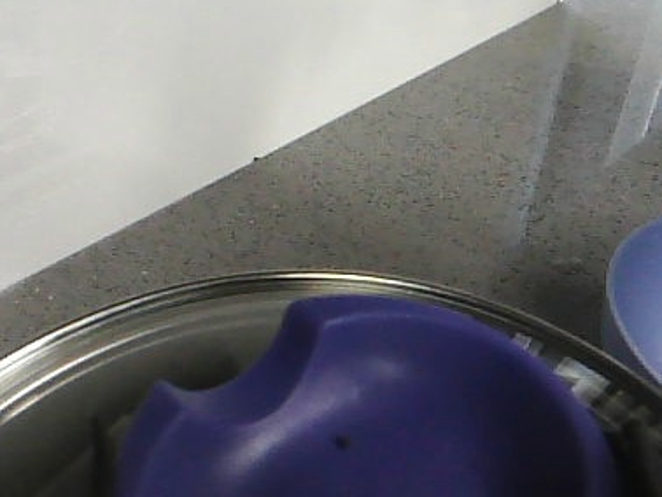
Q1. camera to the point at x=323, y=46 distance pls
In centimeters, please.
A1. 50.3

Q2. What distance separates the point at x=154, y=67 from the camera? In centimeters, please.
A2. 41.3

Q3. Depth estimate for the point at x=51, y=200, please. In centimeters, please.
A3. 40.5

